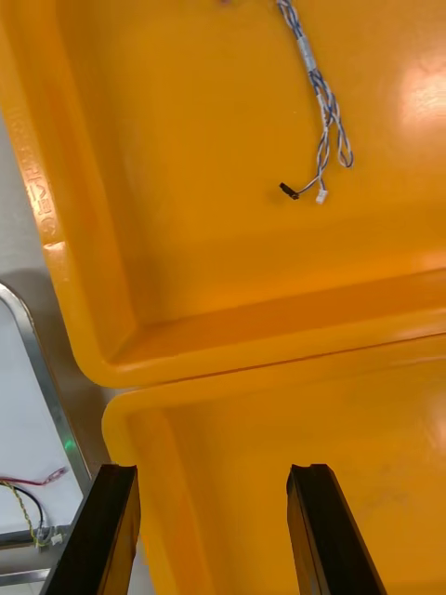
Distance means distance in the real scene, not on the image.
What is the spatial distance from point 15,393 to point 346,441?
27.0 cm

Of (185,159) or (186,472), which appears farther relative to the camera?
(186,472)

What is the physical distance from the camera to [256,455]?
29.5 cm

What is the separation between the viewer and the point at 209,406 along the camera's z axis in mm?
289

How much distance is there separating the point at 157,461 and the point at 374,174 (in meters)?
0.249

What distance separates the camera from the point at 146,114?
24.6cm

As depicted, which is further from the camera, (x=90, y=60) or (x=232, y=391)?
(x=90, y=60)

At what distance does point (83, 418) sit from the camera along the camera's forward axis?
0.302 m

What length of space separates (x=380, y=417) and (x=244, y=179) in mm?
205

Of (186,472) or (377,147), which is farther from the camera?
(186,472)

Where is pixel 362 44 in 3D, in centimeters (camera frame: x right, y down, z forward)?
(9.2, -15.7, 22.5)

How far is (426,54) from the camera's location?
224 millimetres

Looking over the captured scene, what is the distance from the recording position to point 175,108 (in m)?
0.243

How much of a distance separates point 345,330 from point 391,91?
6.15 inches

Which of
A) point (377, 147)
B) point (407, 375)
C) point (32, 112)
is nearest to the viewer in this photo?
point (32, 112)

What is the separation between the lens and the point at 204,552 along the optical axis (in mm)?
320

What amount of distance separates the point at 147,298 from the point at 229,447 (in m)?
0.137

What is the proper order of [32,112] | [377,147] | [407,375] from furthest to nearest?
1. [407,375]
2. [377,147]
3. [32,112]

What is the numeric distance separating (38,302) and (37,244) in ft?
0.149

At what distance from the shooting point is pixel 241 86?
0.236m

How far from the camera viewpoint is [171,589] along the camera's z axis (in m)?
0.252

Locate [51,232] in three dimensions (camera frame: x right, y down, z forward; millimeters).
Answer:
(-90, -36, 202)

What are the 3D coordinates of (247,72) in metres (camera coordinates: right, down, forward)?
(0.021, -0.145, 0.234)
